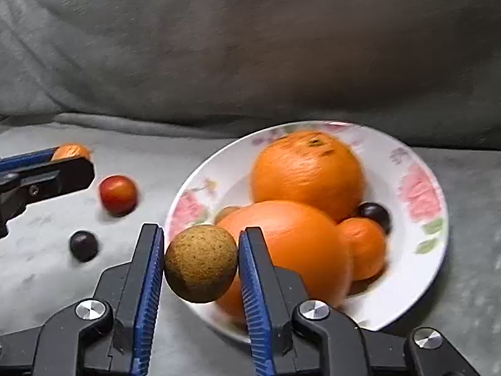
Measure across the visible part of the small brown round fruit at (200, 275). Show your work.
True span ≈ 2.5 cm
Endpoints: (200, 225), (200, 303)
Span in pixels = 303 − 225 = 78 px
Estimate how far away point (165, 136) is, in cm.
39.0
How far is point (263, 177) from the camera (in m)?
0.23
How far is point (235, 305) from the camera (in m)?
0.16
